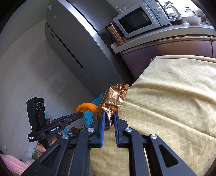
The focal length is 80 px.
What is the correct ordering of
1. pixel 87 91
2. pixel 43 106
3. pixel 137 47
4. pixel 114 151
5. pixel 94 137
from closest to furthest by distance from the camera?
pixel 94 137, pixel 114 151, pixel 43 106, pixel 137 47, pixel 87 91

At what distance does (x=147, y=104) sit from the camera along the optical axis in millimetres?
179

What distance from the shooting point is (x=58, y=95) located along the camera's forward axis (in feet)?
4.02

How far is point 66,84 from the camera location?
4.270 ft

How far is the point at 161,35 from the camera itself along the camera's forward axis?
0.31m

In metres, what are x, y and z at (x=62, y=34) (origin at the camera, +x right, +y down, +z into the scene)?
(-0.532, -0.679, 0.654)

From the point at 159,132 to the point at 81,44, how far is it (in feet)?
2.71

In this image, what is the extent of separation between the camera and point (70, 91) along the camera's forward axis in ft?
4.44

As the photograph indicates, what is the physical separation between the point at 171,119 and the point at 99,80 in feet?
3.04

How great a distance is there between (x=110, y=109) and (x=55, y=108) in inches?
55.95

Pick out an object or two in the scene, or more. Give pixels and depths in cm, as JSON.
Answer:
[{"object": "crinkled gold wrapper", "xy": [112, 104], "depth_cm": 13.3}, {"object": "pale yellow patterned cloth", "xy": [168, 94], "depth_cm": 15.4}]

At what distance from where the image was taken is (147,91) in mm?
206

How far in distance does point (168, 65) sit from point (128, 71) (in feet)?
1.82

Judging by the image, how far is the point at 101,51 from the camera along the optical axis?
0.60 meters

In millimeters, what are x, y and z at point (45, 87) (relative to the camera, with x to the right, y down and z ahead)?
(-1039, -96, 1078)

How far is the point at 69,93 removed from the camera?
52.98 inches

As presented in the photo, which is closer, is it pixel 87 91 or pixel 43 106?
pixel 43 106

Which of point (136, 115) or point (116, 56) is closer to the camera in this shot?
point (136, 115)
